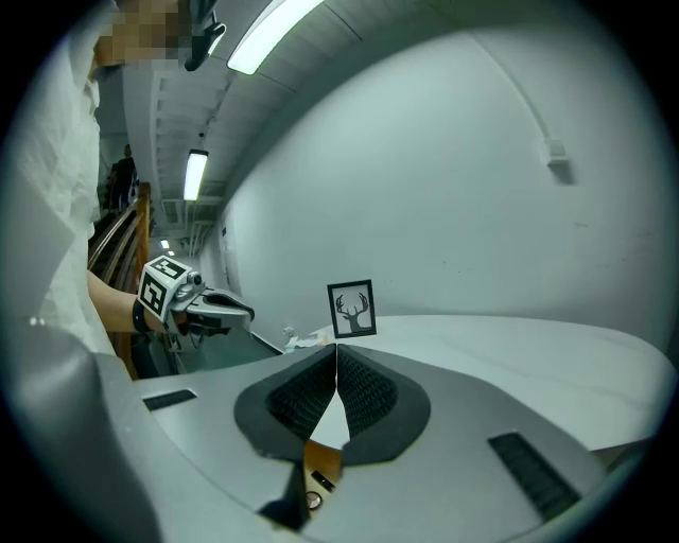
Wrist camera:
How far is the surface at <477, 333> from me, looking through this camera? Reply in plain English.
It's about 15.7 inches away.

Compute the depth of the surface at <289, 192> in camera coordinates. Reply in plain English.
Maybe 45.6 inches.

Tell me if the surface at <451, 162> is beyond 10 inches from the camera.
yes

Between the surface at <191, 241> and the surface at <388, 328>, which is nearer the lens? Reply in plain English.
The surface at <388, 328>, it seems.

The surface at <447, 313> is how far from the camera? Reply in plain English.
23.2 inches or so.

What's the as-the-crow-flies distance from the surface at <373, 203> to the surface at <447, 313>? Reply in plain English.
They're about 23.8 inches apart.

How far apart are the surface at <451, 162> and the surface at <191, 241> in real space, point to point? Reply in plain English.
I get 218.9 inches.

